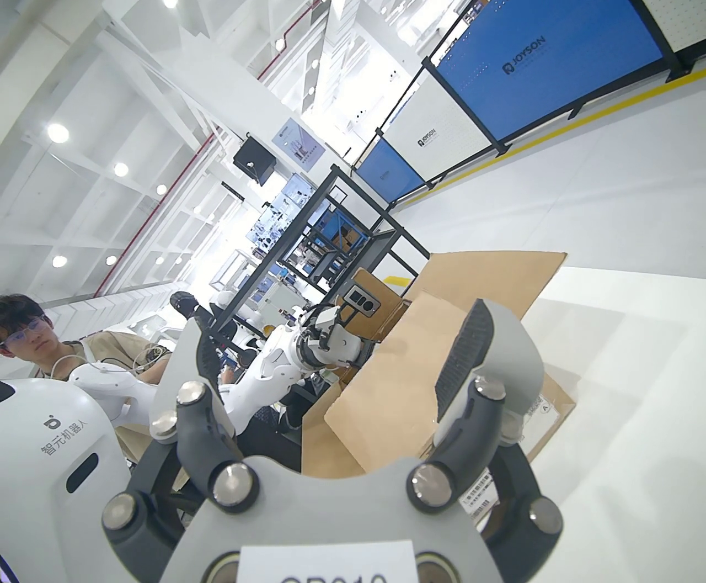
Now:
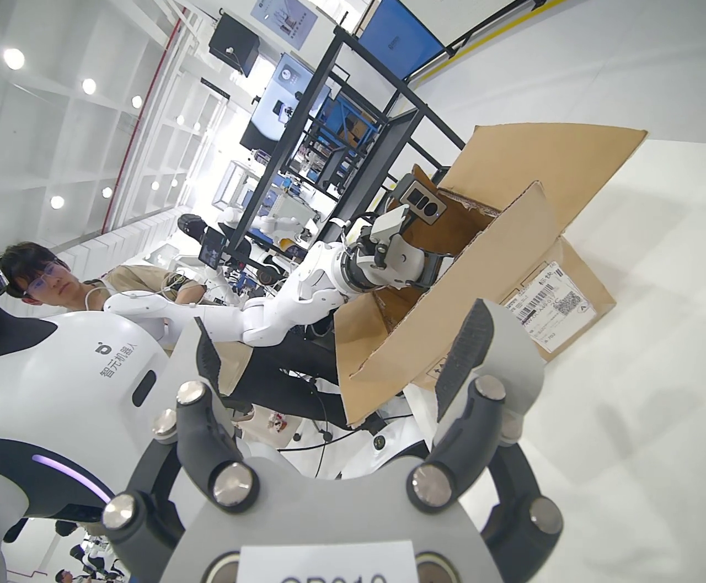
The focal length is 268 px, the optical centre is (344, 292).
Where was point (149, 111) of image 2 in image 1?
[171, 198]
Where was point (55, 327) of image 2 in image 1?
[13, 391]
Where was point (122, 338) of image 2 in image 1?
[75, 413]
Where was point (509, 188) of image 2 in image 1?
[461, 304]
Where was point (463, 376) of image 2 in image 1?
on the gripper
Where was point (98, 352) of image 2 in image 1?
[46, 425]
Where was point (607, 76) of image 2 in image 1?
[560, 210]
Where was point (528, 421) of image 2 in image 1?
hidden
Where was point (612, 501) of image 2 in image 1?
out of view
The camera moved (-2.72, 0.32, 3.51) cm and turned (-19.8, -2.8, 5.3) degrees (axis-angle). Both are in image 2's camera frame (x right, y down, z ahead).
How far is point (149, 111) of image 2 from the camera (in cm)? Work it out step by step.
Match in image 1: (171, 198)
Lens distortion: too large to triangulate
Depth ≈ 409.6 cm
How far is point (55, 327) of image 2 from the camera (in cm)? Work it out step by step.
Match in image 1: (13, 391)
Lens distortion: too large to triangulate
Depth ≈ 35.9 cm
